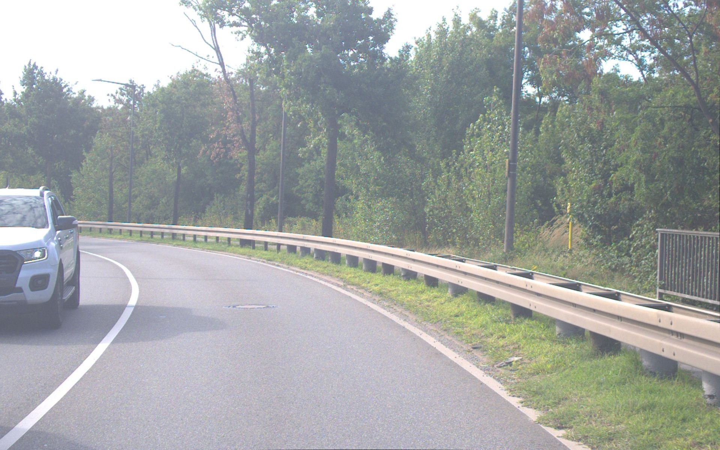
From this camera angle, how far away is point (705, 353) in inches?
319

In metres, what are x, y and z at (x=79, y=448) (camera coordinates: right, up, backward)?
(-1.79, -1.46, -8.27)

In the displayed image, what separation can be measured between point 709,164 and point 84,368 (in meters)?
12.4

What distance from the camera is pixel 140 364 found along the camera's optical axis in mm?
12583

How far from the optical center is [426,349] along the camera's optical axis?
13368 mm

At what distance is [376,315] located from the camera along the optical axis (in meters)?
17.7

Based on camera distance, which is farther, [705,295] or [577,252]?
[577,252]

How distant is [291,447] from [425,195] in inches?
1531

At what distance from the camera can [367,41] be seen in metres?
33.8

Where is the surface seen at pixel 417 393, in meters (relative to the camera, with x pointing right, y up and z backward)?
(0.49, -1.40, -10.44)

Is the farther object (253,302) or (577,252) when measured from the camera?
(577,252)

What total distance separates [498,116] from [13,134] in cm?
4528

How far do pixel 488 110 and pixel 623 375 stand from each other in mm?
35429

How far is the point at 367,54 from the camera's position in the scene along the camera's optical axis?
117 feet

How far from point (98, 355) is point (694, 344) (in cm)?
711

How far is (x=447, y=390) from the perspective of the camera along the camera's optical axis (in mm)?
10586

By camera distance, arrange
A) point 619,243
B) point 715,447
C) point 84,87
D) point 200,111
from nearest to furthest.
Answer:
point 715,447 → point 619,243 → point 200,111 → point 84,87

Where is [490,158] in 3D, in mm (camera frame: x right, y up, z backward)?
(4057, 1878, -39327)

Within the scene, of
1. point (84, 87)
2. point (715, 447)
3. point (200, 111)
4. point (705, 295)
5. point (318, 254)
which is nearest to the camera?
point (715, 447)

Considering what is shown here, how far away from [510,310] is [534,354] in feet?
12.4

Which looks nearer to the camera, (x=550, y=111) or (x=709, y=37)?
(x=709, y=37)

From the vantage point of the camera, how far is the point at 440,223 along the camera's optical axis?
141 feet

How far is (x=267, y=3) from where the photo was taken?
33.9 meters
